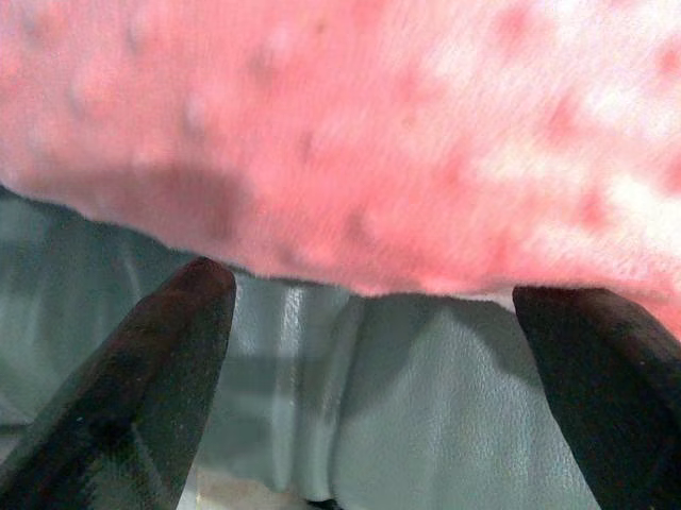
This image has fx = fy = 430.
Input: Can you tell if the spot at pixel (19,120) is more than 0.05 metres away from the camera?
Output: yes
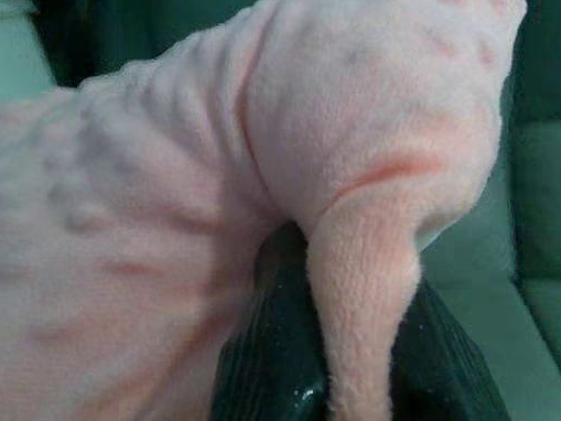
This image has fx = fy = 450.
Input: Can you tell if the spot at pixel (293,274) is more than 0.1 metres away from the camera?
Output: no
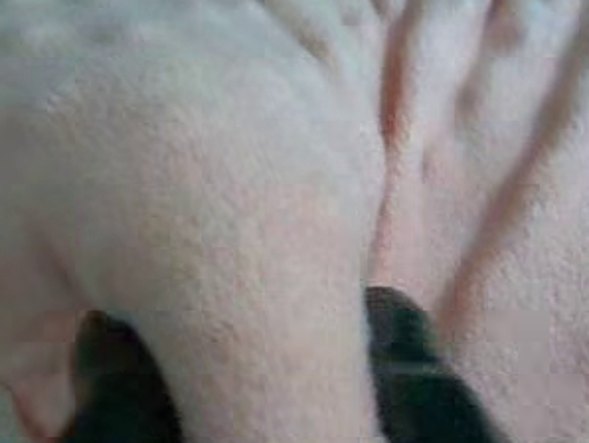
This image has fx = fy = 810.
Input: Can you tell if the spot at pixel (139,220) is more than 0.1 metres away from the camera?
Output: no
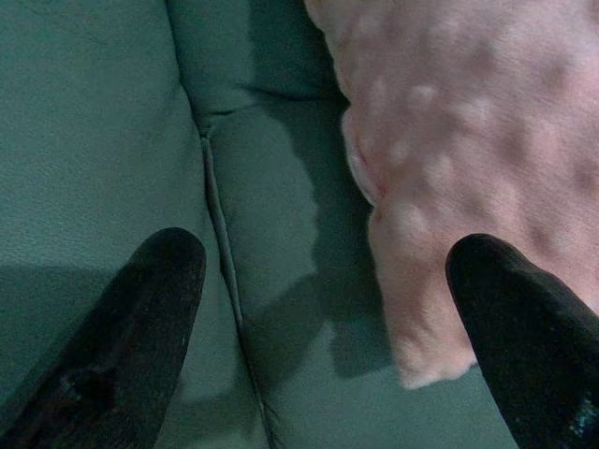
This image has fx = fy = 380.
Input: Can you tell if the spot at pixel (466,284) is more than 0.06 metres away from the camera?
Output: yes
